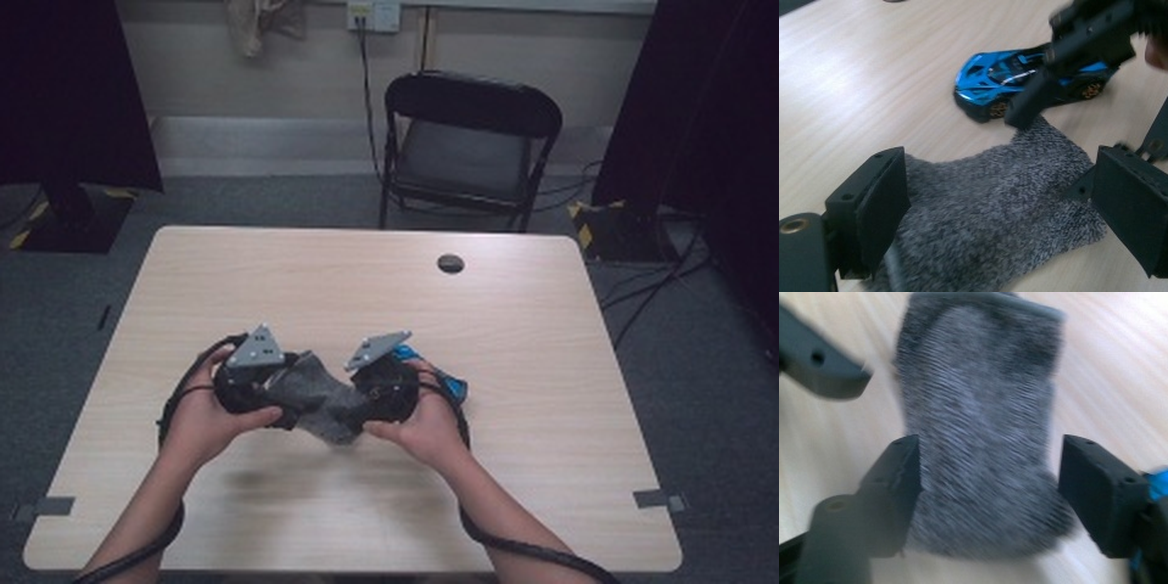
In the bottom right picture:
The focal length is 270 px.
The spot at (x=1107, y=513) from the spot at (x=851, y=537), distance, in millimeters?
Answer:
It comes to 62 millimeters.
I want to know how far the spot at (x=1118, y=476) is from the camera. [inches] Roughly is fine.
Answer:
I'd estimate 3 inches.
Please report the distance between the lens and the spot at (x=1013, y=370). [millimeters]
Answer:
Around 147 millimeters.
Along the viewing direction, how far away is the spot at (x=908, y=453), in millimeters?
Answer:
Approximately 82 millimeters.
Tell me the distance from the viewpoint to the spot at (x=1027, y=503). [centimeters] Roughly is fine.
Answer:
11 centimeters or so.
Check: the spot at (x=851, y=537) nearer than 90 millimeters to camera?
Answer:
yes
